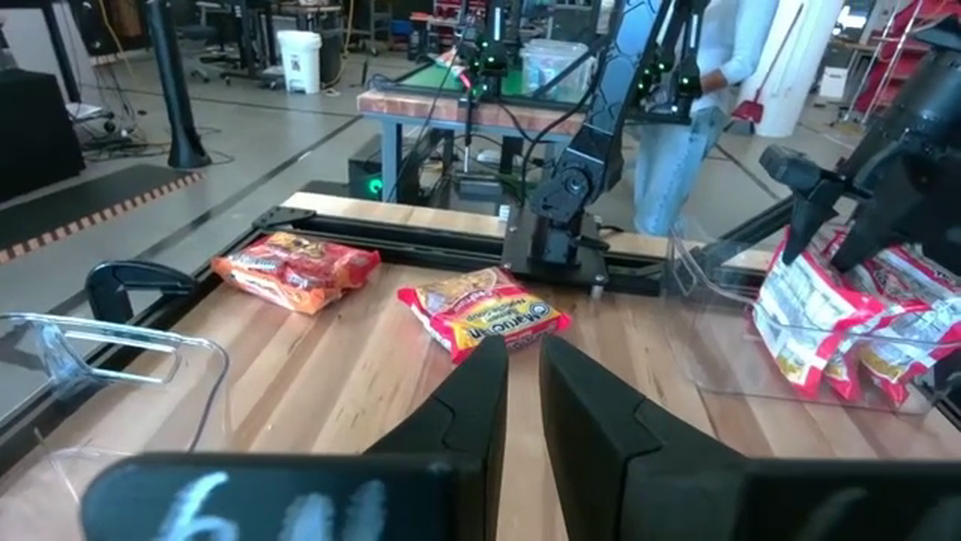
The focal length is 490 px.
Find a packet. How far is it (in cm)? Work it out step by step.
Pixel: (295, 269)
Edges: (225, 257), (358, 286)
Size in pixels = √((358 − 225)² + (286 − 257)²) = 136 px
True size ≈ 14.5 cm
Distance = focal length × true size ÷ size in pixels = 490 × 14.5 ÷ 136 = 52.2 cm
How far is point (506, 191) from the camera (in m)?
2.66
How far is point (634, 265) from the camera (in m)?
0.62
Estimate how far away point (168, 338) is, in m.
0.29
